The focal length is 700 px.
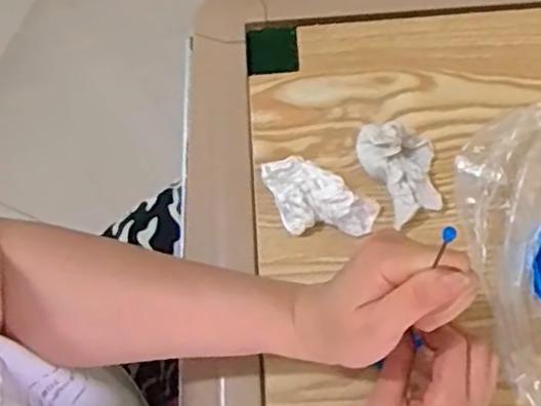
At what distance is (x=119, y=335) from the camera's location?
1.377ft

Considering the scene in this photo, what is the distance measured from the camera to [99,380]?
1.603 feet

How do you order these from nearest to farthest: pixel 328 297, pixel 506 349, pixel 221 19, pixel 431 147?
pixel 328 297, pixel 506 349, pixel 431 147, pixel 221 19

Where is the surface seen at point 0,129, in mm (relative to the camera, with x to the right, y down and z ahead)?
(-524, -142, 1373)

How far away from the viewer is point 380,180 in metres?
0.532

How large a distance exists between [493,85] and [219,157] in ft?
0.746

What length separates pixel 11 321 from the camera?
409mm

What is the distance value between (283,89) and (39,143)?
0.878m

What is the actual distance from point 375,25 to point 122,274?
0.303 metres

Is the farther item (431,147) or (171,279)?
(431,147)

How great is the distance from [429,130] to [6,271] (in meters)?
0.324

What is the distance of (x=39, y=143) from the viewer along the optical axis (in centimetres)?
132.6

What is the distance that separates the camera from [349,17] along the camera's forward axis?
0.587 m

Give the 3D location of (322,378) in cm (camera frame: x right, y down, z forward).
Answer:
(3.7, 12.4, 49.5)

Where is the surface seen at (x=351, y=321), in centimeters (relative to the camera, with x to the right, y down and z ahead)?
(4.2, 6.1, 36.1)

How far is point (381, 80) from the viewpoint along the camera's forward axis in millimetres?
565

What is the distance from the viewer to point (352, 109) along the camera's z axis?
1.835 feet

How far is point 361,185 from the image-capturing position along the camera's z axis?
0.537 meters

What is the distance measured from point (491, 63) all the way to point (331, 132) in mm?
142

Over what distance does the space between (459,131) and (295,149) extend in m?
0.129

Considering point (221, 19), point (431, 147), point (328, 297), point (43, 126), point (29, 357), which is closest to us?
point (328, 297)

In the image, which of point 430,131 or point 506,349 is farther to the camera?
point 430,131

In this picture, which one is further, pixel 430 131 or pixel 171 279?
pixel 430 131
